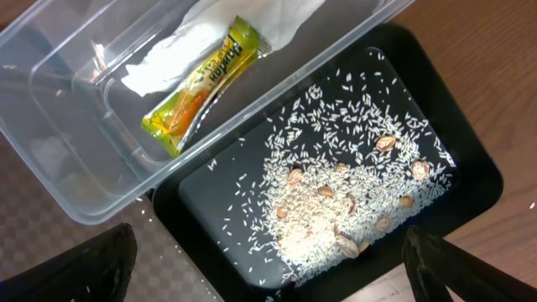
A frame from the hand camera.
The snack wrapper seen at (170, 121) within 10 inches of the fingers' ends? Yes.
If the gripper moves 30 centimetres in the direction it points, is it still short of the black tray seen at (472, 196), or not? No.
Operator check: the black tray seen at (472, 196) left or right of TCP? right
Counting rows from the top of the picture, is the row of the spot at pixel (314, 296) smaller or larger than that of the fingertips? Larger.
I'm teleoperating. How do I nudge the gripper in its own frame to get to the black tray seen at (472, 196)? 7.8 inches to the right, 3.1 inches down, 5.8 inches forward.
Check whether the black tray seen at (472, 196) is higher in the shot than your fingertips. Yes.
